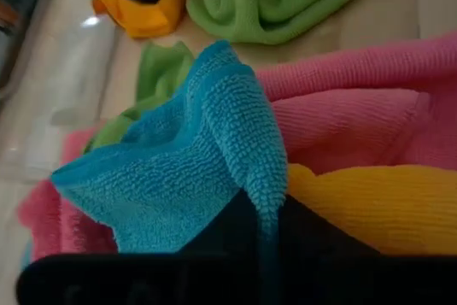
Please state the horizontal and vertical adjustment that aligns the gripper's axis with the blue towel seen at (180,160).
1.3 inches left; 0.6 inches up.
